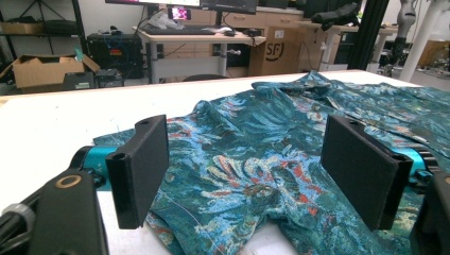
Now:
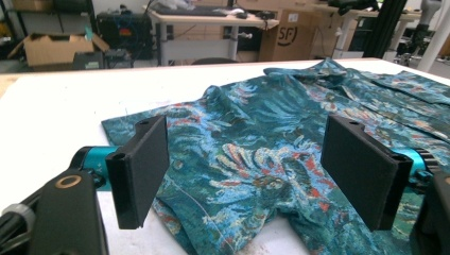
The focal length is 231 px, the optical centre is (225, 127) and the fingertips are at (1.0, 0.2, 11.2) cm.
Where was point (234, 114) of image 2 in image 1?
[223, 127]
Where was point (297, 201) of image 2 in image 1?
[286, 206]
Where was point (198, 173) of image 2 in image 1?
[190, 185]
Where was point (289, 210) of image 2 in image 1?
[278, 216]
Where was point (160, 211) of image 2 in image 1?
[153, 224]
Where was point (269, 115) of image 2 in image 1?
[257, 126]
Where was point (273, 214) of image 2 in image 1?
[263, 220]
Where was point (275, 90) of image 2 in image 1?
[263, 103]
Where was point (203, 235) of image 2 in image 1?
[195, 244]
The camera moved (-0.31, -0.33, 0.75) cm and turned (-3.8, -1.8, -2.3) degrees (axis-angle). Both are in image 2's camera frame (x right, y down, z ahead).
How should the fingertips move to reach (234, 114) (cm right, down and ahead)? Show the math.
Same point in image 1: (223, 127)
Lens distortion: small
Without the rotation = (223, 127) rotated by (3.8, 1.8, 2.3) degrees = (231, 112)
Parallax in x = 231 − 234 = -3 px, too small to triangulate
Depth ≈ 26.4 cm
Right of the camera = (x − centre x) × depth ÷ focal length = (234 − 225) × 26.4 ÷ 231 = 1.0 cm
Down from the camera = (y − centre y) × depth ÷ focal length = (114 − 127) × 26.4 ÷ 231 = -1.5 cm
From the fingertips = (right, down, depth) − fingertips = (1.0, -1.5, 26.4) − (1.0, 0.2, 11.2) = (0.0, -1.7, 15.2) cm
Is that point where the fingertips would close? no
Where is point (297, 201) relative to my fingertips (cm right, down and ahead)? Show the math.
Same point in image 1: (286, 206)
Lens distortion: small
Without the rotation = (286, 206) rotated by (3.8, 1.8, 2.3) degrees = (290, 192)
Parallax in y = 192 − 201 = -9 px, too small to triangulate
Depth ≈ 16.0 cm
Right of the camera = (x − centre x) × depth ÷ focal length = (297 − 225) × 16.0 ÷ 231 = 5.0 cm
Down from the camera = (y − centre y) × depth ÷ focal length = (201 − 127) × 16.0 ÷ 231 = 5.1 cm
From the fingertips = (right, down, depth) − fingertips = (5.0, 5.1, 16.0) − (1.0, 0.2, 11.2) = (4.0, 4.9, 4.8) cm
Is that point where the fingertips would close? no
